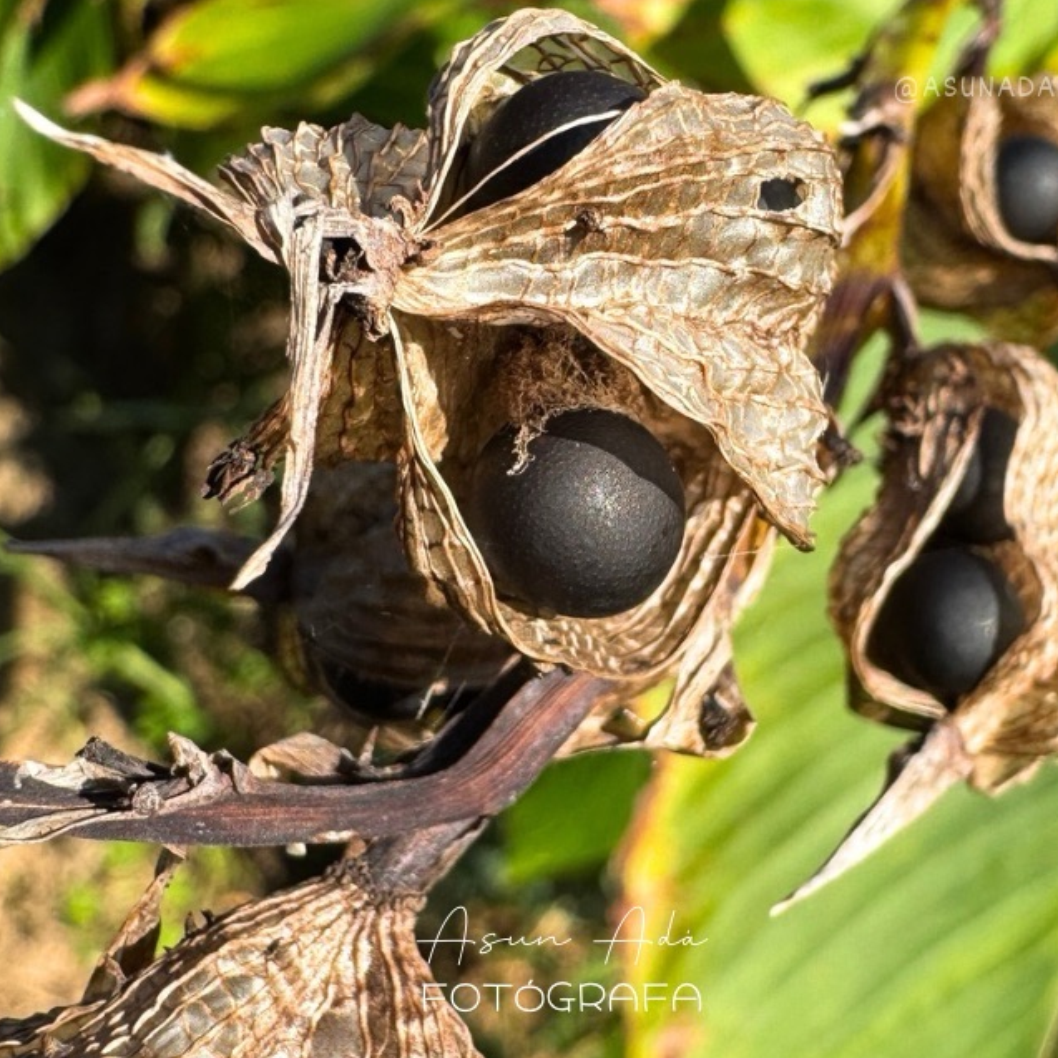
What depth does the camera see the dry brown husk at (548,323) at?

From the lens, the dry brown husk at (548,323) is about 6.2 centimetres away.

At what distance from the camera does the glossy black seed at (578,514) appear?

The camera depth at the glossy black seed at (578,514) is 6.4 centimetres.

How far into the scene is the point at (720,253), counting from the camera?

From the lens, the point at (720,253) is about 6.5 centimetres away.

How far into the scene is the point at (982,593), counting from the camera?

The point at (982,593) sits 7.8 centimetres from the camera.

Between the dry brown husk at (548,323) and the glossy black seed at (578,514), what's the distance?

The actual distance between the dry brown husk at (548,323) and the glossy black seed at (578,514) is close to 0.6 centimetres.

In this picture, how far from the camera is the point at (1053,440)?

The camera depth at the point at (1053,440) is 7.9 centimetres.

